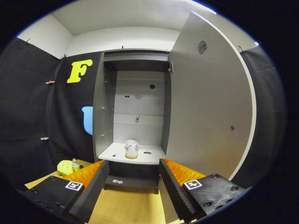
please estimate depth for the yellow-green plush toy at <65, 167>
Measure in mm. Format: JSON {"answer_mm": 444}
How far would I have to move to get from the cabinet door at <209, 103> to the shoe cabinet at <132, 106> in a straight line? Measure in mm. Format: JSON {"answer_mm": 583}
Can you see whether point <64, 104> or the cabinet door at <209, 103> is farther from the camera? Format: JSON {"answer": "point <64, 104>"}
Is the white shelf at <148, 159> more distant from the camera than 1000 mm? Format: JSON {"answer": false}
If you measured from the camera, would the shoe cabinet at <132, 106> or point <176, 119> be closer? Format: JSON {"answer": "point <176, 119>"}
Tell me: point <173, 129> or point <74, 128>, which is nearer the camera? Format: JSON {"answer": "point <173, 129>"}
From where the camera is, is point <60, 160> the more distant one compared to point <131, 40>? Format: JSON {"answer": false}
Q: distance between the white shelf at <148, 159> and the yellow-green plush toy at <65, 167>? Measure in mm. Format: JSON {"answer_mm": 591}
